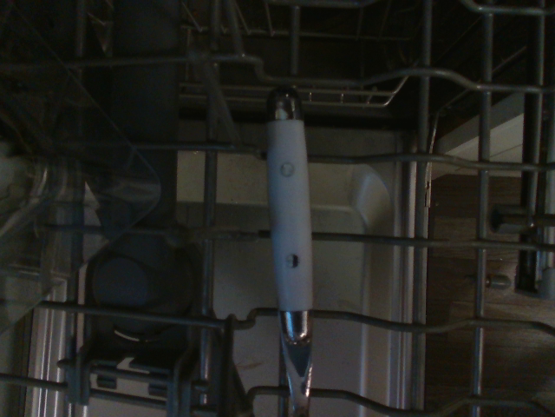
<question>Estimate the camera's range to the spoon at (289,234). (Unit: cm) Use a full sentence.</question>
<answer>From the viewpoint of this photo, the spoon at (289,234) is 21.2 cm away.</answer>
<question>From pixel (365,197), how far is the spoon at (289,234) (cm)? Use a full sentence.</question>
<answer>The Euclidean distance from pixel (365,197) to the spoon at (289,234) measures 38.7 cm.</answer>
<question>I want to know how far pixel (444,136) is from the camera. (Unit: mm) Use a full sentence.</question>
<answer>Relative to the camera, pixel (444,136) sits at a depth of 602 mm.</answer>
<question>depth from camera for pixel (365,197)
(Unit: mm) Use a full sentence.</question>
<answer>Pixel (365,197) sits 587 mm from the camera.</answer>
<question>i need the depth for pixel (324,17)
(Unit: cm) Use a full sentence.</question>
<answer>In this image, the depth of pixel (324,17) is roughly 55.4 cm.</answer>
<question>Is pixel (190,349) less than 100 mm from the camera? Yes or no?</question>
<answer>no</answer>
